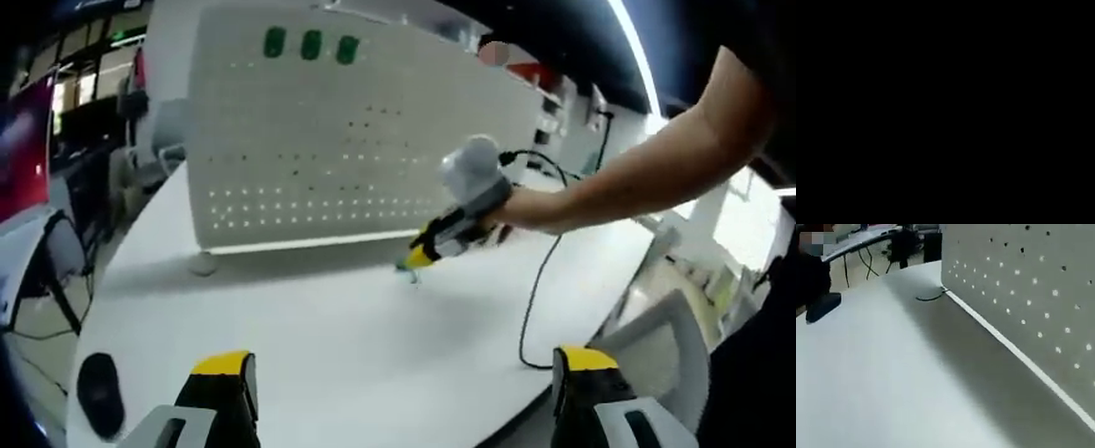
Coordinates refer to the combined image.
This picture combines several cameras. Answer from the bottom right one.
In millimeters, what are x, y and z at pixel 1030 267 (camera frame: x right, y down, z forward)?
(77, -72, 162)

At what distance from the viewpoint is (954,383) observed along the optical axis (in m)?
0.20

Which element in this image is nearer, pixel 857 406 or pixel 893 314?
pixel 857 406

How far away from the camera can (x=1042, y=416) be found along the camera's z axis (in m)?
0.15

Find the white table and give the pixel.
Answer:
(865, 422)

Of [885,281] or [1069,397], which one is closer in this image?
[1069,397]

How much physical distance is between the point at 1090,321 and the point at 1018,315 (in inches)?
3.51

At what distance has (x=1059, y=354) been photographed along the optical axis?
0.520 feet

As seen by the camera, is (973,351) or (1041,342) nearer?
(1041,342)

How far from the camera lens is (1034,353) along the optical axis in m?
0.19

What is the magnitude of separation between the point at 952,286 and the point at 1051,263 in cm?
20.9

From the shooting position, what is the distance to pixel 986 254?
0.22m

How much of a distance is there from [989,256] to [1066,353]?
0.15m

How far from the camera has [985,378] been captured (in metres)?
0.20

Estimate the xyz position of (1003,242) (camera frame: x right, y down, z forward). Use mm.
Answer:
(55, -108, 185)

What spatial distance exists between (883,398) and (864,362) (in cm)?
7.0

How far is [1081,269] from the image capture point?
112 mm

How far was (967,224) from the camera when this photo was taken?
233 millimetres
